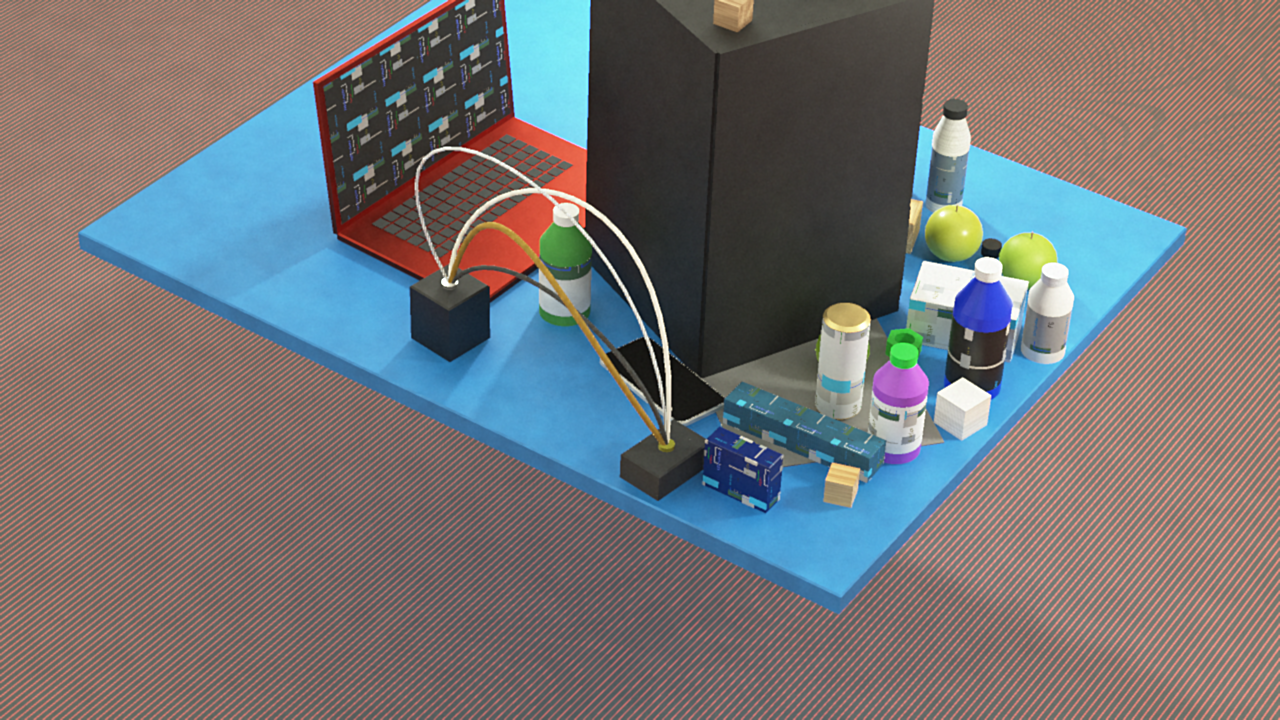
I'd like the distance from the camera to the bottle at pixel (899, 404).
about 2.96 m

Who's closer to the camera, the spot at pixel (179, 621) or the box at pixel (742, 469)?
the box at pixel (742, 469)

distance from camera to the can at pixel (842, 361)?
about 3.02 m

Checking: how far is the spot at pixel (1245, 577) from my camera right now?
about 3.85 m

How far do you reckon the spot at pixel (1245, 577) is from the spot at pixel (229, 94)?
about 2.00 m

